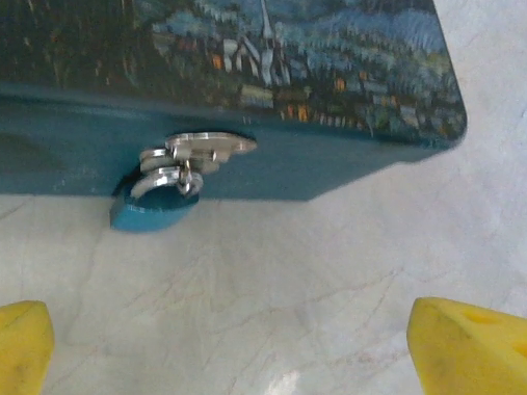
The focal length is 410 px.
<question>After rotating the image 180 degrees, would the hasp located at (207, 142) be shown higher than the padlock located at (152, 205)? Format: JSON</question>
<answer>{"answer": "no"}</answer>
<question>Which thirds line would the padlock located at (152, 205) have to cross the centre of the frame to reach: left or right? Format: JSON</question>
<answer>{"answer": "right"}</answer>
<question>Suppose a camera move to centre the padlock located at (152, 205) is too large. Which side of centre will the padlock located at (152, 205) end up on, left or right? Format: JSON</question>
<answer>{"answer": "right"}</answer>
